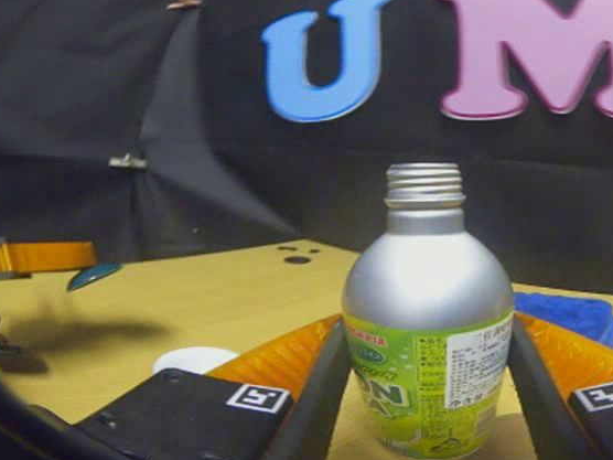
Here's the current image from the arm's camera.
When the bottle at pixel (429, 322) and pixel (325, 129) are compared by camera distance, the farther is pixel (325, 129).
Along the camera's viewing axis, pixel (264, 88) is 28.6 inches out.
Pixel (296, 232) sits 31.0 inches from the camera.
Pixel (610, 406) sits 2.1 inches from the camera.
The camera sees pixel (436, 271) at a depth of 4.3 inches.
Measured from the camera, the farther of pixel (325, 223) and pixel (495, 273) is pixel (325, 223).
